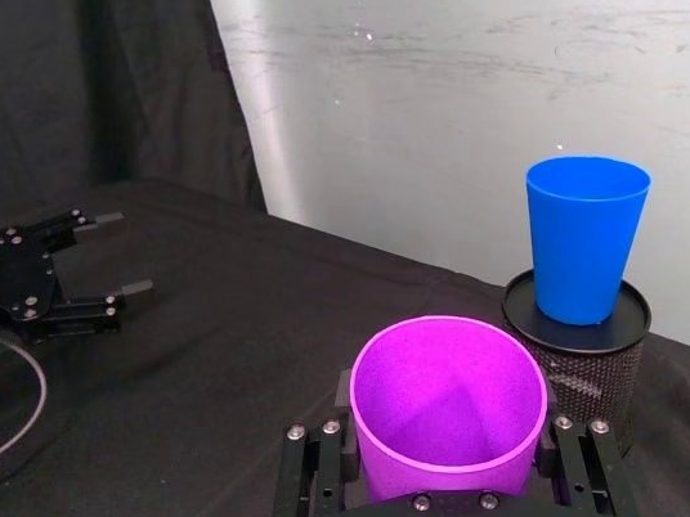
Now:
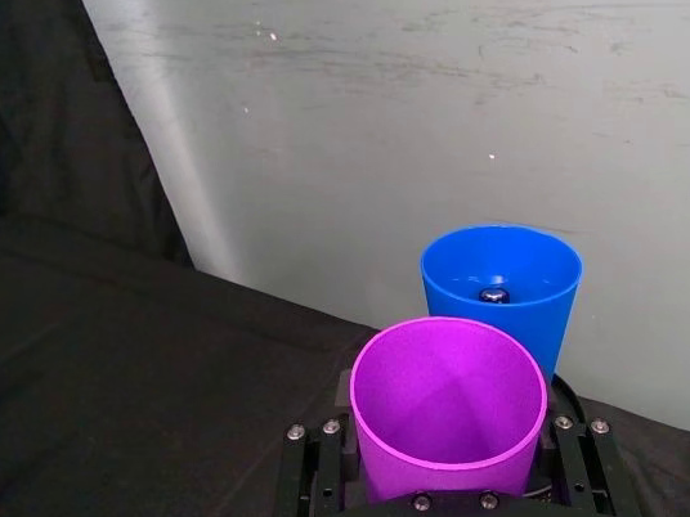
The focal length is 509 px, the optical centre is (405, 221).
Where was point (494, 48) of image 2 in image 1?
[569, 48]
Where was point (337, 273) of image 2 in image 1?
[405, 255]
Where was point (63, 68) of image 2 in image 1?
[189, 58]
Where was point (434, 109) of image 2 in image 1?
[510, 103]
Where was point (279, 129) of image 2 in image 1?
[366, 119]
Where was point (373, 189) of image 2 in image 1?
[447, 176]
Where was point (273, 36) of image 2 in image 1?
[369, 36]
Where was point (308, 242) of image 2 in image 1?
[380, 225]
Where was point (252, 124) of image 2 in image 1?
[341, 114]
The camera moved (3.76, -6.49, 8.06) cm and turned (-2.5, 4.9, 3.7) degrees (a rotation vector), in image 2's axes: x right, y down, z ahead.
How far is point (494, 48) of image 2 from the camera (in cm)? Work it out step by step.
Same point in image 1: (569, 48)
Lens distortion: small
Corrected for the turn = (569, 48) rotated by (2.5, -4.9, -3.7) degrees = (512, 18)
Shift in y = 18 - 48 = -30 px
Pixels from centre = 18 - 221 = -203 px
Depth = (focal length * move down - pixels from centre * move ahead) / shift = (509 * (-6.49) - (-203) * 8.06) / (-30) = (-3303.41 - (-1636.18)) / (-30) = -1667.23 / (-30) = 55.6 cm
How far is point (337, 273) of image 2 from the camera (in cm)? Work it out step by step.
Same point in image 1: (405, 255)
Lens distortion: small
Corrected for the turn = (405, 255) rotated by (2.5, -4.9, -3.7) degrees = (363, 234)
Shift in y = 234 - 273 = -39 px
Pixels from centre = 234 - 221 = 13 px
Depth = (focal length * move down - pixels from centre * move ahead) / shift = (509 * (-6.49) - 13 * 8.06) / (-39) = (-3303.41 - 104.78) / (-39) = -3408.19 / (-39) = 87.4 cm
